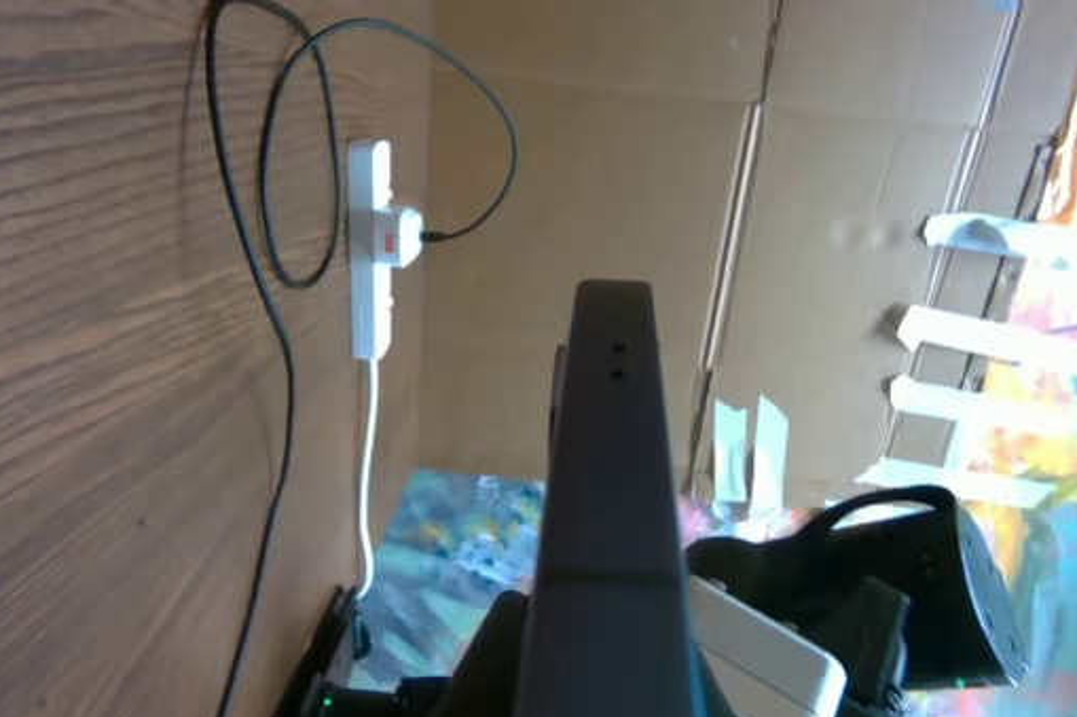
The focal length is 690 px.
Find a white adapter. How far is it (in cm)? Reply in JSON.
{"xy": [381, 225], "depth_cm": 61.4}
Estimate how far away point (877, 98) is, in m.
0.909
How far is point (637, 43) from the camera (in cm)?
89.2
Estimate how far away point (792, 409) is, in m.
1.060
